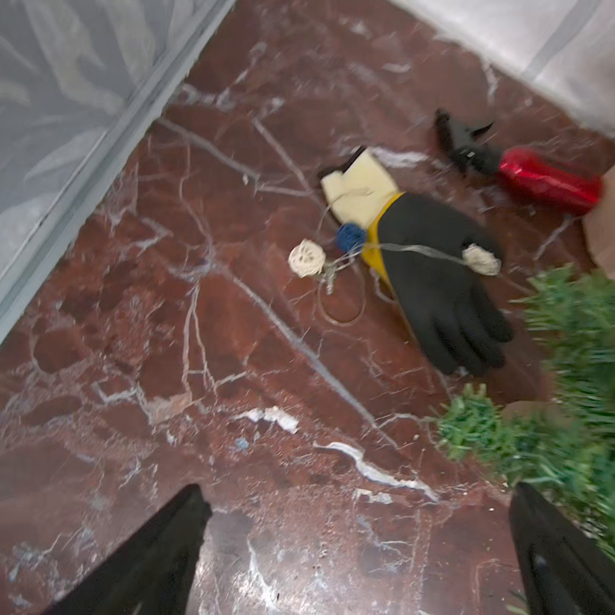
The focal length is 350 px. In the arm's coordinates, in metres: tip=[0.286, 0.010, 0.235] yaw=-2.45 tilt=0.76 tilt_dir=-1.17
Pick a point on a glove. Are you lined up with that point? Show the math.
Glove: pixel (458, 325)
Going straight down, the gripper lands at: (290, 432)
Error right in the picture ≈ 0.155 m
Error up in the picture ≈ 0.090 m
Picture right, in the arm's axes = (cos(yaw), sin(yaw)) = (cos(-2.45), sin(-2.45)) = (-0.770, -0.638)
Picture up, in the arm's axes = (-sin(yaw), cos(yaw)) = (0.638, -0.770)
Move = error right × picture right + error up × picture up = 0.155 × (-0.770, -0.638) + 0.090 × (0.638, -0.770) = (-0.062, -0.168) m
Target = tip + move = (0.286, 0.010) + (-0.062, -0.168) = (0.224, -0.158) m
Distance to move = √((-0.062)² + (-0.168)²) = 0.179 m
Lined up (within 0.02 m)? 0.179 ≥ 0.02, so no
